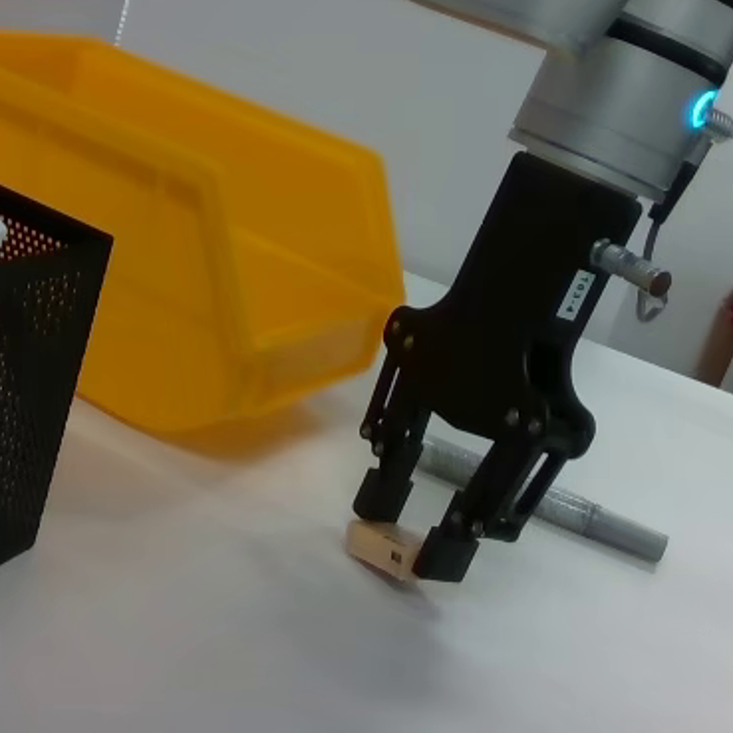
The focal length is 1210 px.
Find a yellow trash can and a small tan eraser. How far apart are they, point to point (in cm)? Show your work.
Yellow trash can: at (155, 279), depth ~ 47.4 cm
Small tan eraser: at (376, 543), depth ~ 44.4 cm
Difference across the image ~ 12.8 cm
Depth difference = 47.4 - 44.4 = 3.0 cm
Distance = sqrt(difference across the image**2 + depth difference**2) = sqrt(12.8**2 + 3.0**2) = 13.1 cm
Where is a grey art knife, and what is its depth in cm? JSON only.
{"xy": [590, 521], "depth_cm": 52.3}
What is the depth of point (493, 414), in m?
0.40
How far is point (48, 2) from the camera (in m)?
0.79
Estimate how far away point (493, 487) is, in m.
0.40
